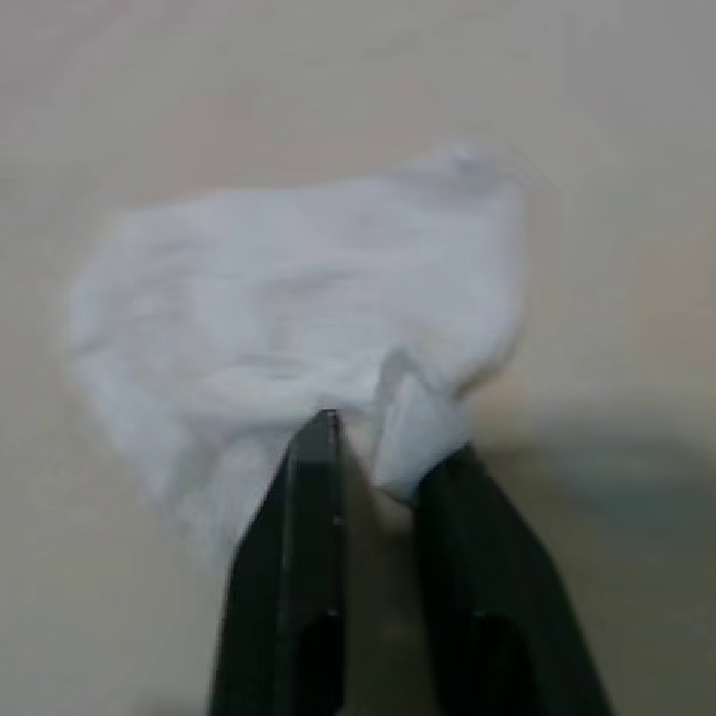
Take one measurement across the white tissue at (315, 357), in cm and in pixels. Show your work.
Real size ~ 8.2 cm
Endpoints: (93, 408), (516, 312)
Size in the image = sqrt((516 - 93)**2 + (408 - 312)**2) = 434 px
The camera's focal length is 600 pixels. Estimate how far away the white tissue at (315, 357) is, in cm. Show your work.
Distance = focal length * real size / size in the image = 600 * 8.2 / 434 = 11.3 cm
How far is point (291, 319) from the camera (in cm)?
11.8
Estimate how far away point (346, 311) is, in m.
0.116
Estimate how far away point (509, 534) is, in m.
0.072
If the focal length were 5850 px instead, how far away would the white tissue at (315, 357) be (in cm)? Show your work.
Distance = focal length * real size / size in the image = 5850 * 8.2 / 434 = 110.5 cm
